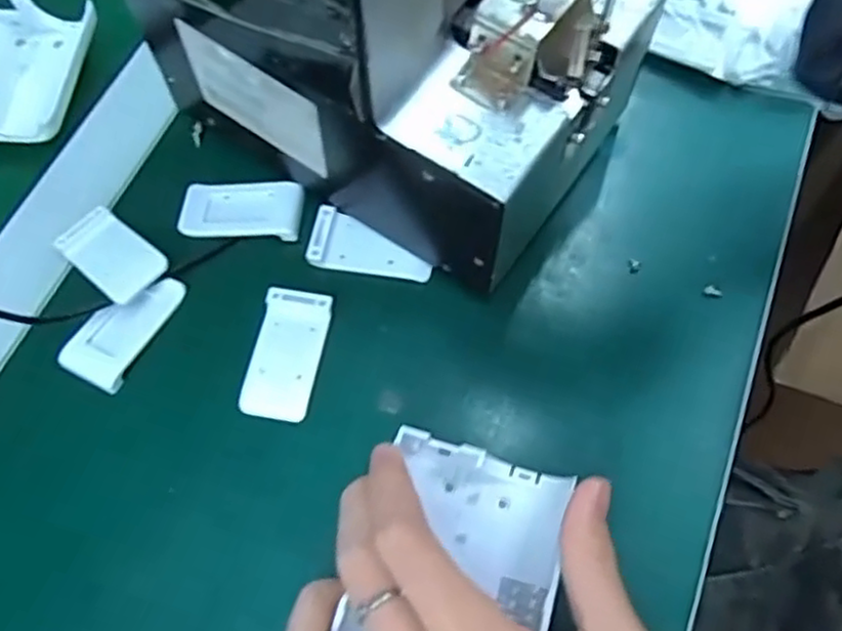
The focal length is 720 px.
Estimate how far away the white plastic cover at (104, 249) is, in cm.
32.1
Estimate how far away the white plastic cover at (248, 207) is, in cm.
33.2
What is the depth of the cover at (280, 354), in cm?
30.2
